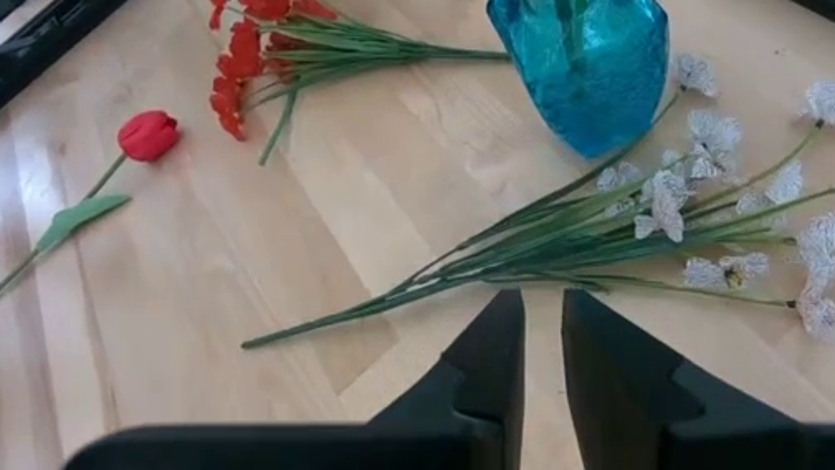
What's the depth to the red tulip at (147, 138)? 43.6 cm
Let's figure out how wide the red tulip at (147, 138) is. 4.6 cm
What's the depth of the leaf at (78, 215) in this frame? 45.3 cm
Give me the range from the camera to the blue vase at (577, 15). 22.3 cm
